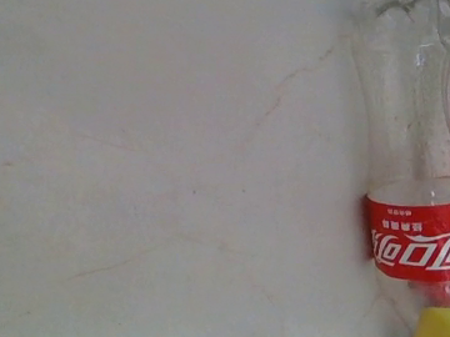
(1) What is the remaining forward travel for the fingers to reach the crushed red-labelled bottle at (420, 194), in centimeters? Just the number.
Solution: 16.9
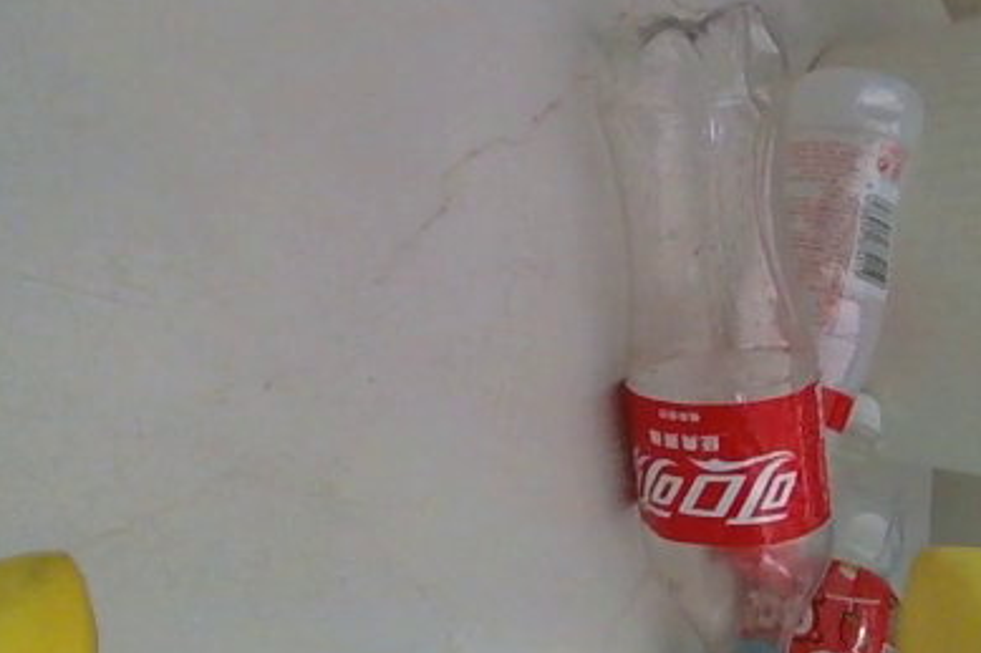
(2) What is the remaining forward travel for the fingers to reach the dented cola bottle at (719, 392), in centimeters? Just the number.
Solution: 17.6
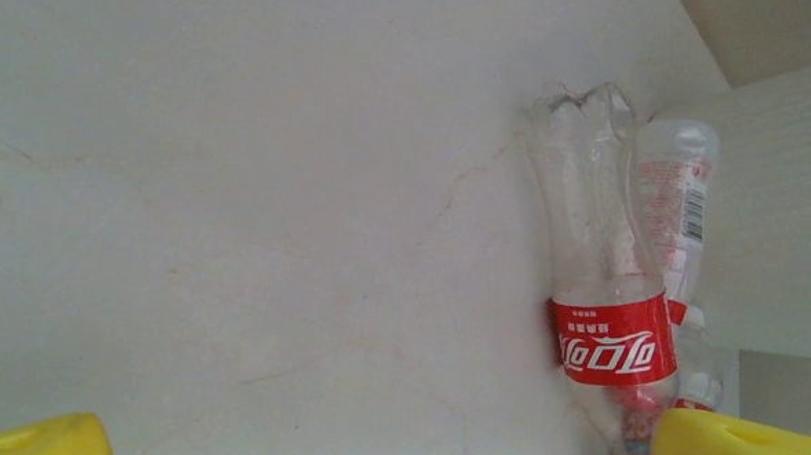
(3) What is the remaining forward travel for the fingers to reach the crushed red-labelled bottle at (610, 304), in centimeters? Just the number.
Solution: 17.6
